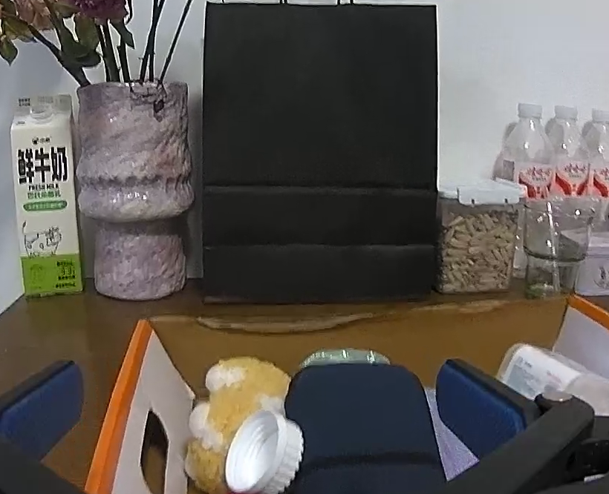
Q1. How far away from the viewer does the spot at pixel [283, 92] sit? (in cm) A rough figure will do.
A1. 57 cm

Q2. Is the spot at pixel [233, 146] less than 30 cm out from the lens? Yes or no?
A2. No

Q3. Estimate the extra distance from the camera to the spot at pixel [147, 437] compared with the spot at pixel [131, 485]. (in cm) A rough figure will do.
A3. 5 cm

Q4. Okay, the spot at pixel [213, 101] versus the spot at pixel [592, 170]: which one's closer to the camera?
A4. The spot at pixel [213, 101]

